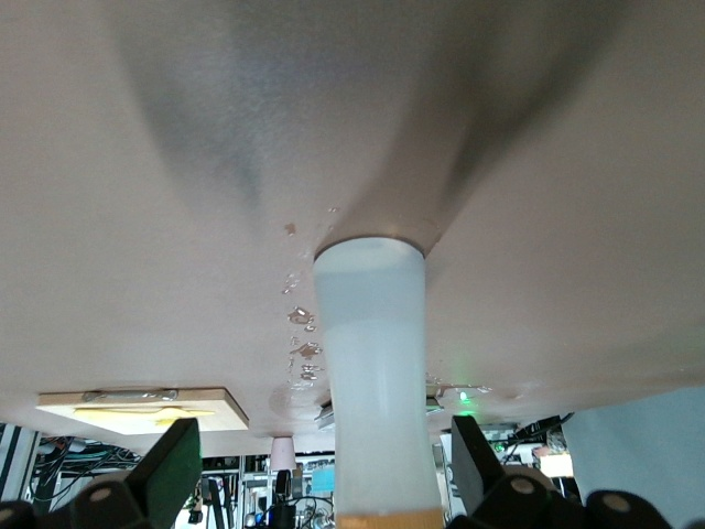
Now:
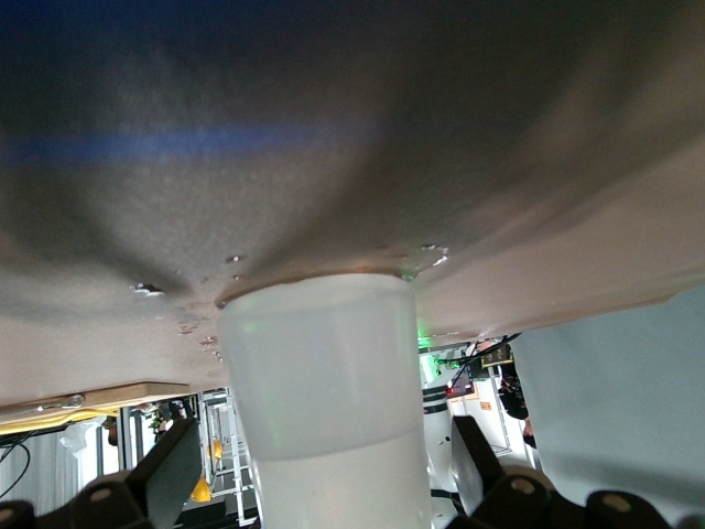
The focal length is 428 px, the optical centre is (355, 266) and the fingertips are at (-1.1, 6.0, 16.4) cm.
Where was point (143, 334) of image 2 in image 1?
[249, 290]
